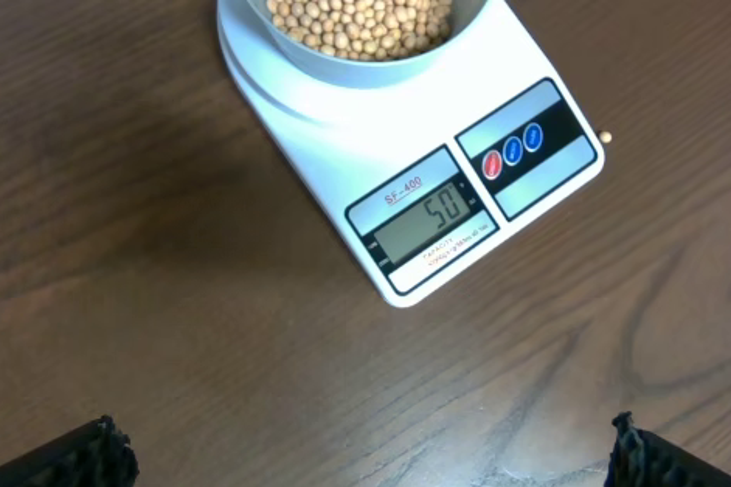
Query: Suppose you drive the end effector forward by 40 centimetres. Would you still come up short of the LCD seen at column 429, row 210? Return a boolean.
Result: false
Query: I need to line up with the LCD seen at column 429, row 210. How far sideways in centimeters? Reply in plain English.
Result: For the LCD seen at column 429, row 210: 2.9 centimetres right.
